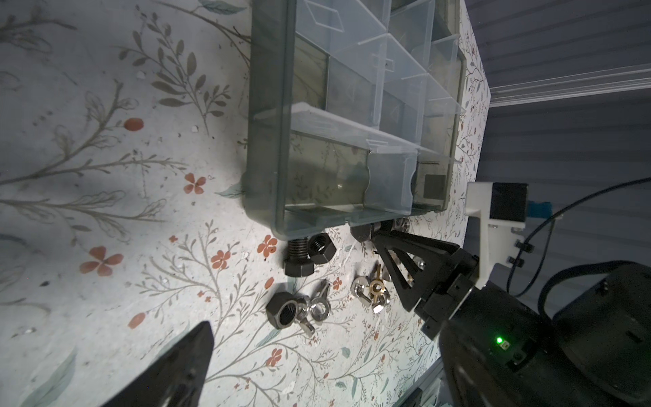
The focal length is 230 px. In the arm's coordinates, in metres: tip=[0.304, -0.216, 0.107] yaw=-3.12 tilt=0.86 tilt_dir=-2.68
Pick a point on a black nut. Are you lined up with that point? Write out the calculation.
Black nut: at (283, 306)
Going straight down, the gripper lands at: (225, 268)
Gap right in the image ≈ 0.038 m
Gap up in the image ≈ -0.037 m
Image right, in the arm's axes = (cos(yaw), sin(yaw)) = (cos(-3.12), sin(-3.12)) = (-1.000, -0.022)
Image up, in the arm's axes = (-sin(yaw), cos(yaw)) = (0.022, -1.000)
Move = gap right × image right + gap up × image up = 0.038 × (-1.000, -0.022) + (-0.037) × (0.022, -1.000) = (-0.039, 0.036) m
Target = tip + move = (0.304, -0.216) + (-0.039, 0.036) = (0.265, -0.180) m
Length of the move = √((-0.039)² + 0.036²) = 0.053 m
Lined up (within 0.02 m)? 0.053 ≥ 0.02, so no
